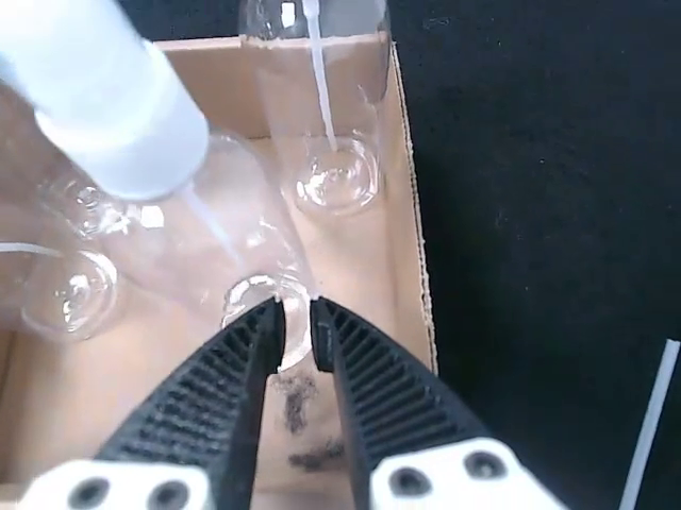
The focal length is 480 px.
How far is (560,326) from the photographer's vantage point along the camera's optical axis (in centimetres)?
18.0

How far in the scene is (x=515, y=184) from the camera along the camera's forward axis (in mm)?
206

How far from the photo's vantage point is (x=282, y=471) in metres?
0.166

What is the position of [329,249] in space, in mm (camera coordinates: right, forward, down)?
(-2, 197, 0)

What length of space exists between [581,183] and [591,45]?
8.0 cm

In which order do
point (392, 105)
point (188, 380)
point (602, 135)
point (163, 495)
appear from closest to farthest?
point (163, 495) < point (188, 380) < point (392, 105) < point (602, 135)

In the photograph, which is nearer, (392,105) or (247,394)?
(247,394)

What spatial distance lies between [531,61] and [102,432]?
245 millimetres

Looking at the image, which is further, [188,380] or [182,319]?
[182,319]

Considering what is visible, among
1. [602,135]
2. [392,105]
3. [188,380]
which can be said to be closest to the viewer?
[188,380]

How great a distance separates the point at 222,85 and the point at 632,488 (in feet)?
0.655

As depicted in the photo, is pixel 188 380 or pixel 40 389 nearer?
pixel 188 380

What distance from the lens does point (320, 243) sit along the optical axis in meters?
0.197

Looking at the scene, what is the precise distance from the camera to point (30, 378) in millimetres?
186

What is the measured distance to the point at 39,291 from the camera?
196 mm

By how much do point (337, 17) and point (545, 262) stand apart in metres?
0.123

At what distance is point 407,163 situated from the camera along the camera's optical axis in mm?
155

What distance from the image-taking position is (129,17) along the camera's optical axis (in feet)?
0.824

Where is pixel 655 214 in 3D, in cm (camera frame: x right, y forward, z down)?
(13.1, 19.7, -1.5)

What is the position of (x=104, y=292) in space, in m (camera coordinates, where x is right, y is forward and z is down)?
(-0.093, 0.198, 0.017)

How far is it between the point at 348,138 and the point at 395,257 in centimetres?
5.3

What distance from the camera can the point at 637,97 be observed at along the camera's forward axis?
222mm

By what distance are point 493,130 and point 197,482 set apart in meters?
0.193
